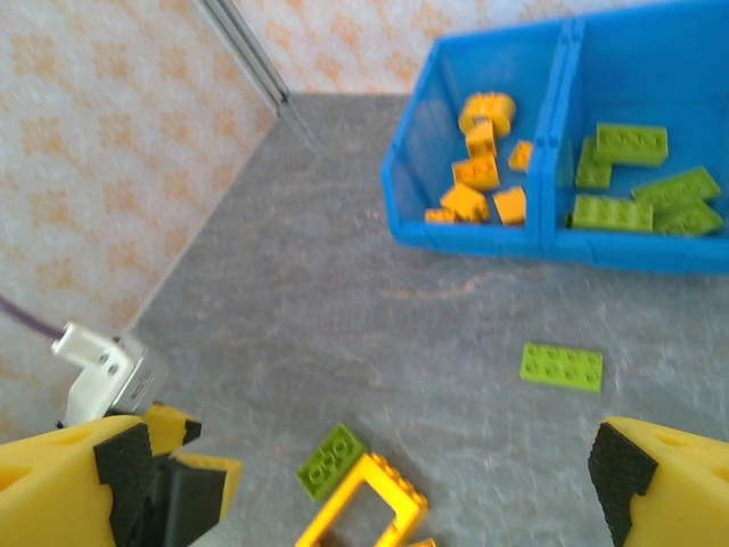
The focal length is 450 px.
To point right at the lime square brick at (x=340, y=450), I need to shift 2.8 cm left and 26.0 cm down.
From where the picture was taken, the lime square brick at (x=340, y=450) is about 41.4 cm away.
